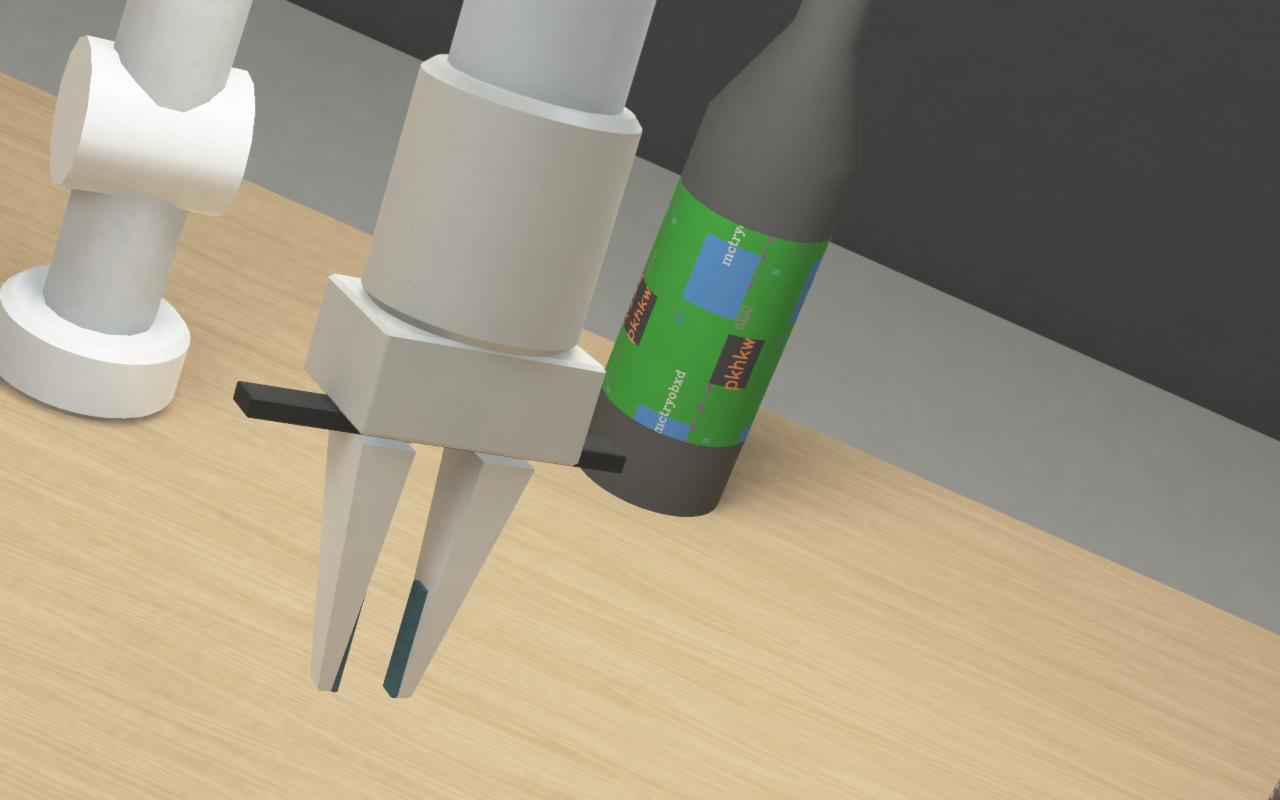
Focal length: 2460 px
**Question:** is the surface at (x=853, y=37) further away than 0.5 m from cam
True or false?
**Answer:** True

**Question:** If I'm looking through this camera, how far away is the surface at (x=613, y=238) in m? Digits only.
**Answer:** 3.465

**Question:** Report the depth value at the surface at (x=813, y=38). I need it in m. Digits only.
**Answer:** 1.099

**Question:** Not the pixel distance, the real one: how far is the surface at (x=391, y=131) from the surface at (x=813, y=38) in m? Digits only.
**Answer:** 2.478

**Question:** Quick check: how far is the surface at (x=853, y=37) from the surface at (x=45, y=306) in m? Digits only.
**Answer:** 0.375

**Question:** camera distance: the surface at (x=39, y=280) less than the surface at (x=563, y=66)? True or false?
**Answer:** False

**Question:** Need depth of the surface at (x=45, y=306) from the camera. I need it in m. Digits only.
**Answer:** 1.060

